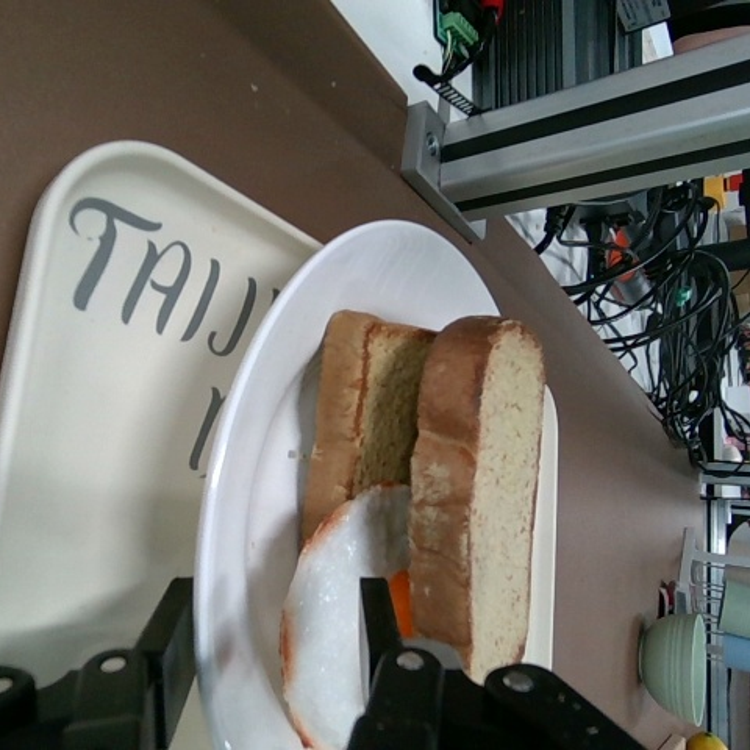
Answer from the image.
What distance lies between the plate at 397,272 and the tips of the gripper?
12.6 centimeters.
What distance lies between the white egg slice and the tips of the gripper?
3.7 centimeters.
